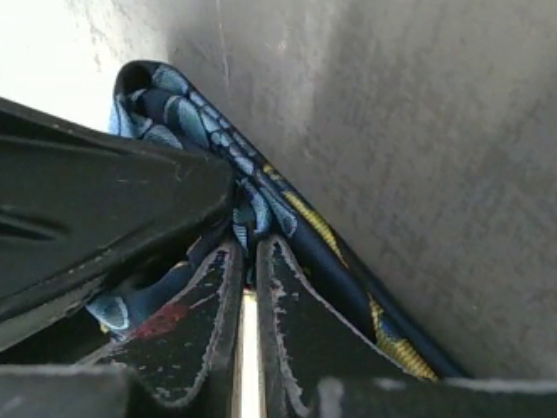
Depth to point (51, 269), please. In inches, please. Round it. Point (51, 269) sits about 5 in away.
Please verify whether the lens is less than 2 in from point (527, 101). no
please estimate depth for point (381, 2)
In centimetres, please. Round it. I'd say 9 cm.
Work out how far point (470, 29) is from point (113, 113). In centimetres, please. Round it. It's about 10 cm.
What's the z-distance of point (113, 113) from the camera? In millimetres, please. 153 mm, roughly.
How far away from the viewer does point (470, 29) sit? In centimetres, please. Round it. Roughly 8 cm.
